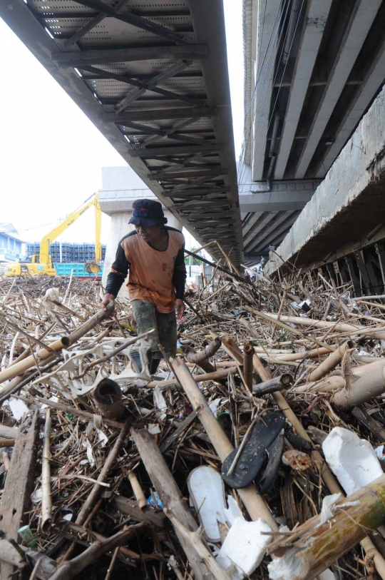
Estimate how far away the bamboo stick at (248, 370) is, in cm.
220.1
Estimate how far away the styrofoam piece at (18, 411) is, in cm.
320.9
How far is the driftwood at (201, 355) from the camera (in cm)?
239.5
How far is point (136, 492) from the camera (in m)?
2.051
